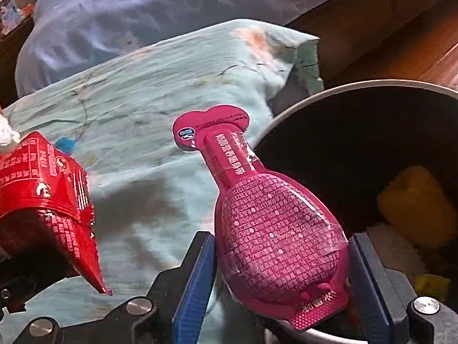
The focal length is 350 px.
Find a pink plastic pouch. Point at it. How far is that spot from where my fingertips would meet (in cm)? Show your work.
Where the fingertips would meet: at (280, 247), depth ≈ 12.9 cm
Pink plastic pouch: at (282, 256), depth ≈ 10.8 cm
Forward = object depth − fingertip depth = 10.8 − 12.9 = -2.1 cm
Right of the fingertips ≈ 0.0 cm
Down from the fingertips ≈ -0.3 cm
Distance = √(forward² + right² + down²) = √((-2.1)² + 0.0² + (-0.3)²) = 2.1 cm
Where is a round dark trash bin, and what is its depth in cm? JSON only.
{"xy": [344, 142], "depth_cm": 28.8}
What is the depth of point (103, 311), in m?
0.17
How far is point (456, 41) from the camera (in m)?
1.04
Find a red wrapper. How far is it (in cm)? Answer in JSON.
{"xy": [30, 192], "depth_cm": 11.6}
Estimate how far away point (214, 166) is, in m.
0.14
